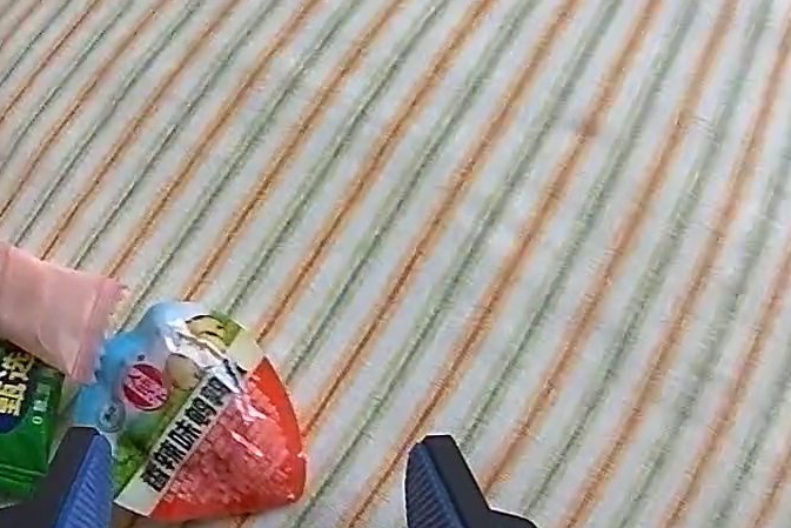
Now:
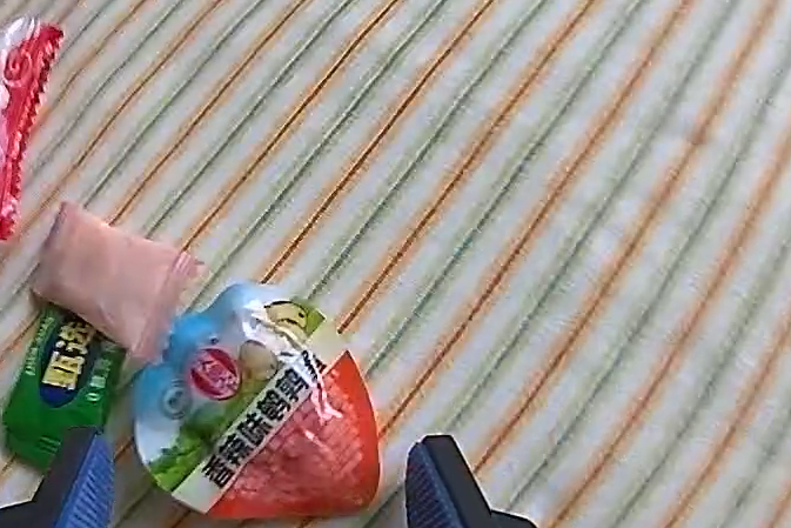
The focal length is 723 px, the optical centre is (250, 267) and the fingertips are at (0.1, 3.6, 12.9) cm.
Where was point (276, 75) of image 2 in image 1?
[186, 106]
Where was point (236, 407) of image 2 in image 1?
[166, 416]
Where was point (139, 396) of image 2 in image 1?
[78, 415]
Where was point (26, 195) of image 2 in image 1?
out of view
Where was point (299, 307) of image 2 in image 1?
[217, 320]
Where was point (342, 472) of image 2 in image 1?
[270, 469]
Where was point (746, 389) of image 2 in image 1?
[652, 360]
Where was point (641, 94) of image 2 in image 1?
[531, 93]
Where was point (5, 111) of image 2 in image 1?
out of view
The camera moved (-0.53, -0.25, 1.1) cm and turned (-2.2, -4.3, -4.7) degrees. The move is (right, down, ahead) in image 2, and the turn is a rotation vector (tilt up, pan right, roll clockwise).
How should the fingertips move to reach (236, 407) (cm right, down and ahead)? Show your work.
Same point in image 1: (166, 416)
Lens distortion: small
Corrected for the turn = (166, 416) rotated by (2.2, 4.3, 4.7) degrees = (210, 381)
Parallax in x = 210 - 236 = -26 px
Pixels from centre = 210 - 250 = -40 px
Depth = (focal length · move right - pixels from centre · move ahead) / parallax = (723 · (-0.53) - (-40) · 1.1) / (-26) = (-383.19 - (-44)) / (-26) = -339.19 / (-26) = 13.0 cm
Right of the camera = (x - centre x) · depth / focal length = (236 - 250) · 13.0 / 723 = -0.3 cm
Down from the camera = (y - centre y) · depth / focal length = (407 - 267) · 13.0 / 723 = 2.5 cm
Offset = (right, down, depth) - fingertips = (-0.3, 2.5, 13.0) - (0.1, 3.6, 12.9) = (-0.4, -1.1, 0.1) cm
Between the fingers? maybe
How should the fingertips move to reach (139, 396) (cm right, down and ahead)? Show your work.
Same point in image 1: (78, 415)
Lens distortion: small
Corrected for the turn = (78, 415) rotated by (2.2, 4.3, 4.7) degrees = (125, 372)
Parallax in y = 372 - 396 = -24 px
Pixels from centre = 372 - 267 = 105 px
Depth = (focal length · move down - pixels from centre · move ahead) / parallax = (723 · (-0.25) - 105 · 1.1) / (-24) = (-180.75 - 115.5) / (-24) = -296.25 / (-24) = 12.3 cm
Right of the camera = (x - centre x) · depth / focal length = (139 - 250) · 12.3 / 723 = -1.9 cm
Down from the camera = (y - centre y) · depth / focal length = (396 - 267) · 12.3 / 723 = 2.2 cm
Offset = (right, down, depth) - fingertips = (-1.9, 2.2, 12.3) - (0.1, 3.6, 12.9) = (-2.0, -1.4, -0.6) cm
Between the fingers? maybe
